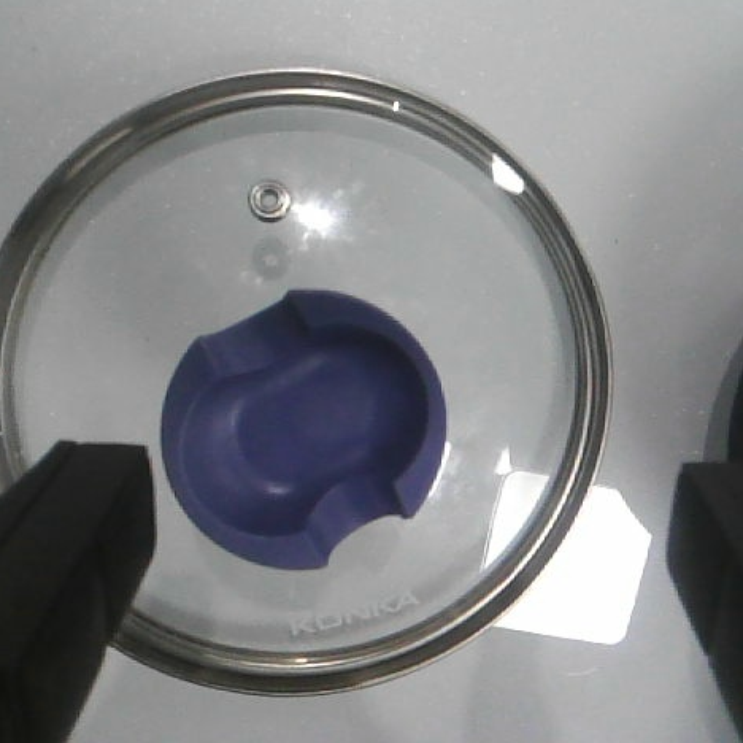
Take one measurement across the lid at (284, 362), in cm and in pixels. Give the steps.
Real span ≈ 17.5 cm
Edge pixels: (95, 137), (496, 614)
Span in pixels = √((496 - 95)² + (614 - 137)²) = 623 px
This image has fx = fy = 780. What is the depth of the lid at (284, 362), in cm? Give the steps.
Depth = focal length · real span / span in pixels = 780 · 17.5 / 623 = 21.9 cm
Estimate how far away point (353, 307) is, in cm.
16.9
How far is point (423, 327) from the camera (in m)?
0.227
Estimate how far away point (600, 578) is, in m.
0.243
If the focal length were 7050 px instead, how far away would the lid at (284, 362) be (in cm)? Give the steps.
Depth = focal length · real span / span in pixels = 7050 · 17.5 / 623 = 198.0 cm
